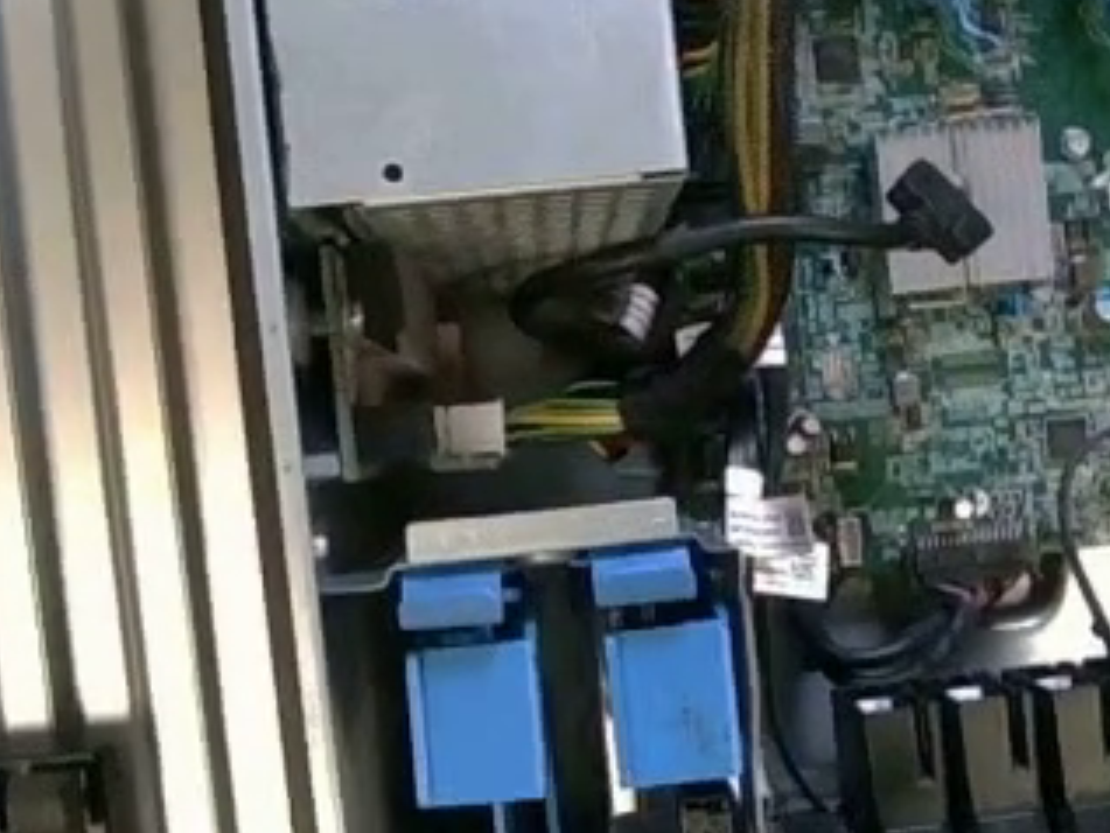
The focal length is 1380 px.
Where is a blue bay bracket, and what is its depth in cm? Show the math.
Pixel: (670, 638)
Opposite edges: (655, 551), (687, 783)
Apparent size = √((687 − 655)² + (783 − 551)²) = 234 px
True size ≈ 3.9 cm
Distance from the camera = focal length × true size / apparent size = 1380 × 3.9 / 234 = 23.0 cm
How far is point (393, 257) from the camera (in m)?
0.253
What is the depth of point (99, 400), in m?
0.379
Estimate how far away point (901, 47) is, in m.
0.366
